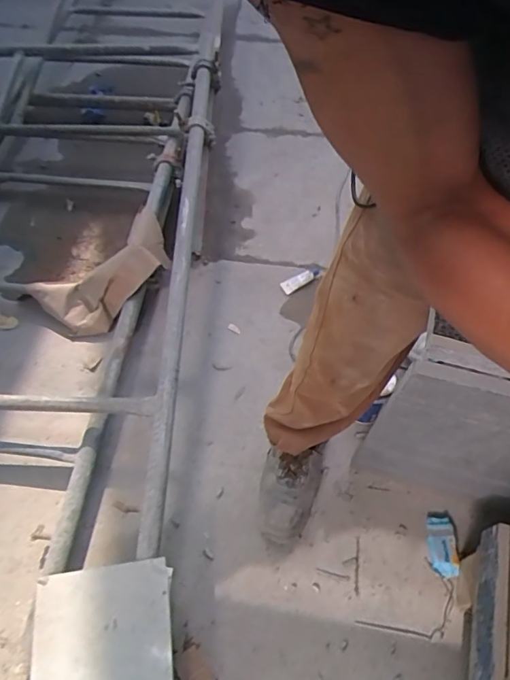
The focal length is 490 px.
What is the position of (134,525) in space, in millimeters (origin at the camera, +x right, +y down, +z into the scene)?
(-258, 397, 1052)

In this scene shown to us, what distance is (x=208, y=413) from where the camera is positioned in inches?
45.44

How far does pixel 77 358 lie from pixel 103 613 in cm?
60.2

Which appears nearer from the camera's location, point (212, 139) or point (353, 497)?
point (353, 497)

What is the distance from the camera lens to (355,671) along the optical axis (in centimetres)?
88.3

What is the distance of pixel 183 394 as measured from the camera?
1169 mm

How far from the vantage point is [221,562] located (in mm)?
984

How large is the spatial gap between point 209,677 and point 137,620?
18.0 cm

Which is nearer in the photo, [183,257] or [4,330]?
[183,257]

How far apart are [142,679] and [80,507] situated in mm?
338

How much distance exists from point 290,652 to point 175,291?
2.446 feet

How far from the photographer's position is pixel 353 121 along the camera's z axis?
275mm

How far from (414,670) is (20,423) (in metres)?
0.96

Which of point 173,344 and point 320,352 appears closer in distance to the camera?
point 320,352

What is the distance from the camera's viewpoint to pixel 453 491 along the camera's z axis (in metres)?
1.02

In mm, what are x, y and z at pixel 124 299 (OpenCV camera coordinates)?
(-319, -99, 1207)

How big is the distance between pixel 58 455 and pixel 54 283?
43.1 centimetres

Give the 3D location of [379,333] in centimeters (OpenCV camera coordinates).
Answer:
(15.7, -0.8, 62.1)

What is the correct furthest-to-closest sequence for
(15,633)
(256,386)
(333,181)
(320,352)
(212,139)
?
(333,181) > (212,139) > (256,386) > (15,633) > (320,352)

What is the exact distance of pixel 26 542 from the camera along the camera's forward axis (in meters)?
1.03

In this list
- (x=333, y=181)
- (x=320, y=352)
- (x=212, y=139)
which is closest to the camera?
(x=320, y=352)

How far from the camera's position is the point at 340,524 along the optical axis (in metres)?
1.01

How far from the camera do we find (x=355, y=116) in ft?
0.89
